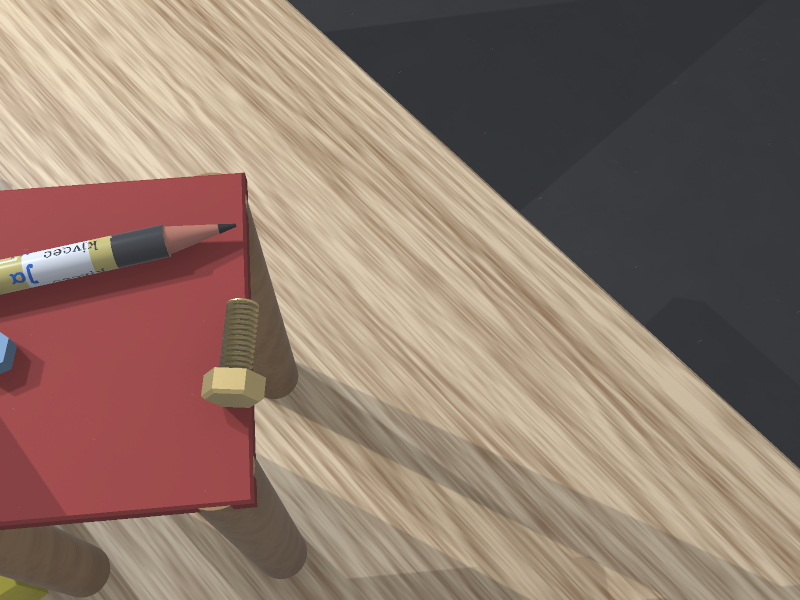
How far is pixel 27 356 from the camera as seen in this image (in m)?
0.27

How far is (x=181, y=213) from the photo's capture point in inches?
11.55

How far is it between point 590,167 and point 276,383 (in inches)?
36.76

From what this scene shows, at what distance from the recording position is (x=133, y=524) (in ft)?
1.42

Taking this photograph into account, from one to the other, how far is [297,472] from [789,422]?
882 mm

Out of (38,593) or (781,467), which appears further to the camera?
(781,467)

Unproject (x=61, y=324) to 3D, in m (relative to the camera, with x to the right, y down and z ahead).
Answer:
(-0.103, 0.007, 0.278)

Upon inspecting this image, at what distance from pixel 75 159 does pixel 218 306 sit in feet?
0.89

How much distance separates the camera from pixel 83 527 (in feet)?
1.41

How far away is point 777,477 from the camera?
443mm

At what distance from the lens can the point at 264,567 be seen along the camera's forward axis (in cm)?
38.3

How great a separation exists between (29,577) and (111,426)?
0.398 feet

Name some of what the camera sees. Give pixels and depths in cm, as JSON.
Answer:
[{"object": "bolt", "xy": [236, 360], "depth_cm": 26.1}]

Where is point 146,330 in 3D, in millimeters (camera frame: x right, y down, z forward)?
(-77, 9, 278)

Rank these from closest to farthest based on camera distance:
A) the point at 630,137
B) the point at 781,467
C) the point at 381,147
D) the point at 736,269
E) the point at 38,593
the point at 38,593
the point at 781,467
the point at 381,147
the point at 736,269
the point at 630,137

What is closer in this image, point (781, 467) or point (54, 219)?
point (54, 219)

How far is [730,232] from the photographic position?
4.079 ft

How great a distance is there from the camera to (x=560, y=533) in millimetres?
432
